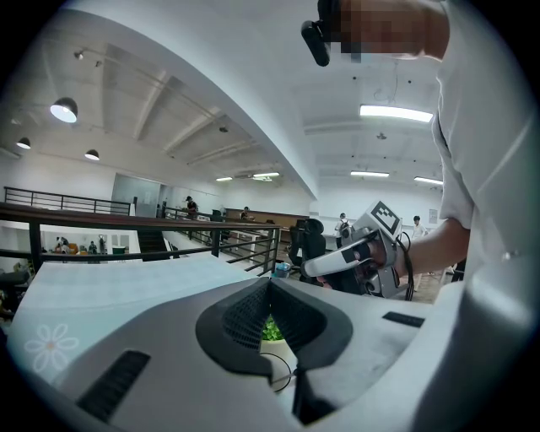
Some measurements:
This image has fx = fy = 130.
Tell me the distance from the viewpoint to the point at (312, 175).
4.0 meters
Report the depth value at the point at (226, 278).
0.6 meters
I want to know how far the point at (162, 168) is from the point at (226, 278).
6.9 meters
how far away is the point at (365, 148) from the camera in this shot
3.1 meters
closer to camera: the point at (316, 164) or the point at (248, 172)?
The point at (316, 164)
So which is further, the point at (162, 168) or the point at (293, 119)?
The point at (162, 168)
